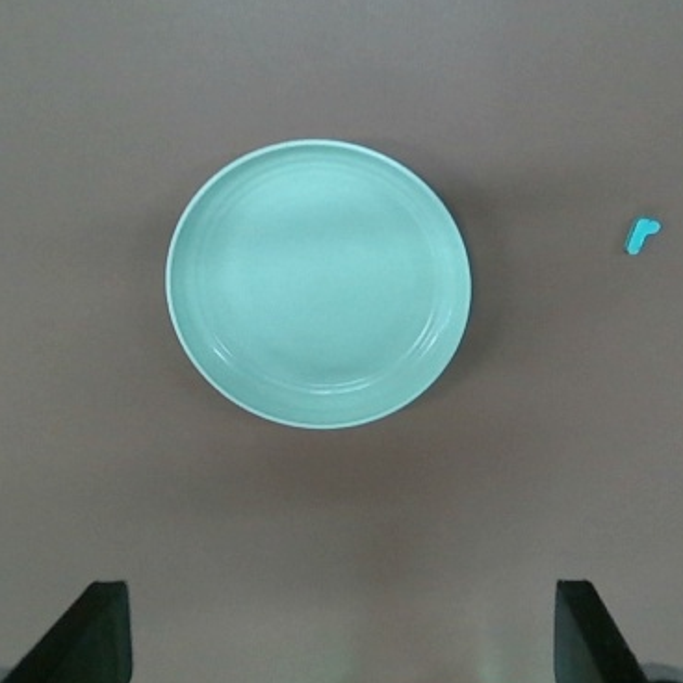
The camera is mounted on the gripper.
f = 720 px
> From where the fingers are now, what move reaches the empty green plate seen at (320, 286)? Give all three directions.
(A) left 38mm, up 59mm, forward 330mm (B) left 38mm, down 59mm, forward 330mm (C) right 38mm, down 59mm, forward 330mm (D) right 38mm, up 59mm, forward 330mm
A
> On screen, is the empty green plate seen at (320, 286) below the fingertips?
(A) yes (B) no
B
